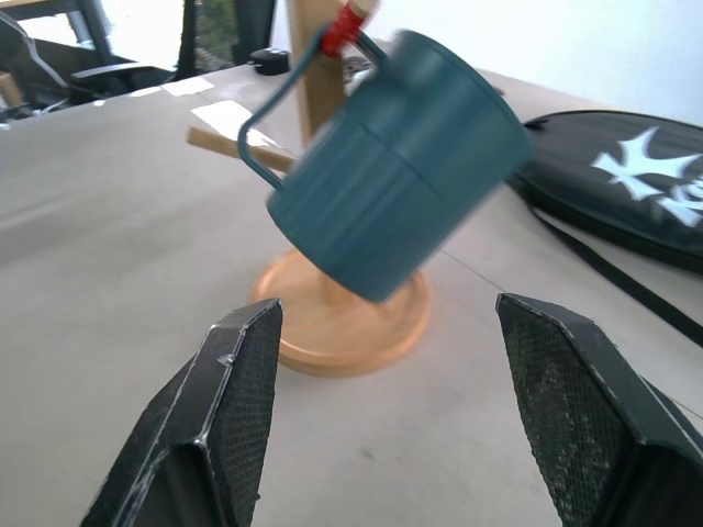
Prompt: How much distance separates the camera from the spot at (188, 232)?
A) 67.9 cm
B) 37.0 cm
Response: B)

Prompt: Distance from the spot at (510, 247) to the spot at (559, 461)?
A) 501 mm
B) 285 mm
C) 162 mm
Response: B)

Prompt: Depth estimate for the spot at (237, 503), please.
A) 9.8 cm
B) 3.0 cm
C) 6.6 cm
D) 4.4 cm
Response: C)

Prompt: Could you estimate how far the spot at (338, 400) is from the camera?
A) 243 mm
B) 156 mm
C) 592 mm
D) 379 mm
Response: A)

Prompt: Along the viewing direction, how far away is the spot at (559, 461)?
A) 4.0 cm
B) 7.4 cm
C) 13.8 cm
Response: B)

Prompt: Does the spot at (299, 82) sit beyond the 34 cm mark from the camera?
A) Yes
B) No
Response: B)

